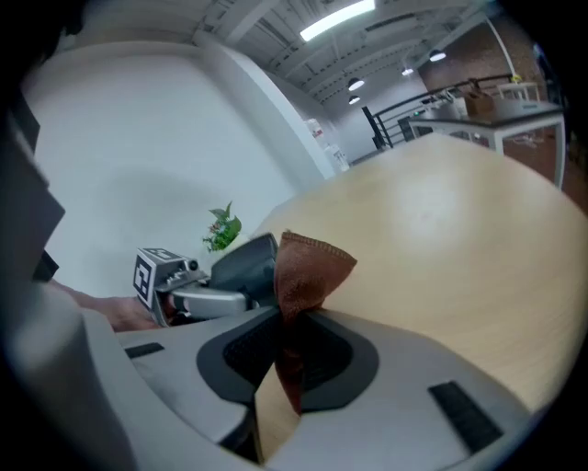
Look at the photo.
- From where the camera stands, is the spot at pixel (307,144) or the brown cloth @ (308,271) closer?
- The brown cloth @ (308,271)
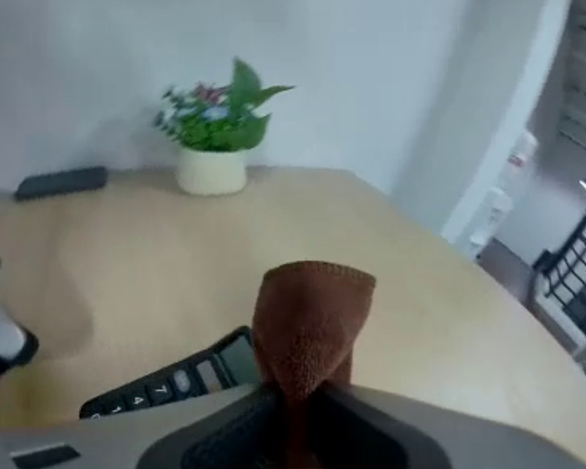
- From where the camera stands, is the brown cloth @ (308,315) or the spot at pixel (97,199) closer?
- The brown cloth @ (308,315)
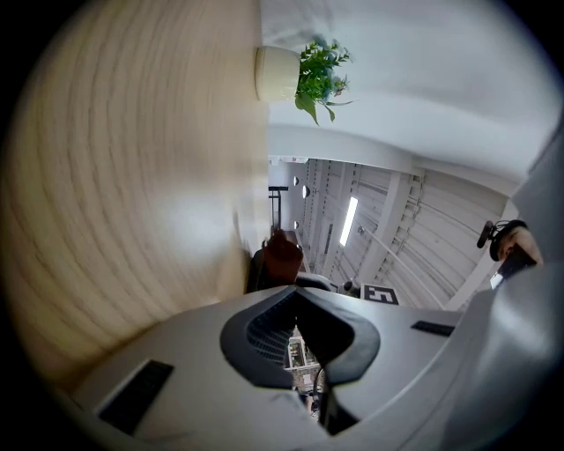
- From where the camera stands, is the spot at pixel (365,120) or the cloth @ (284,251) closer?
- The cloth @ (284,251)
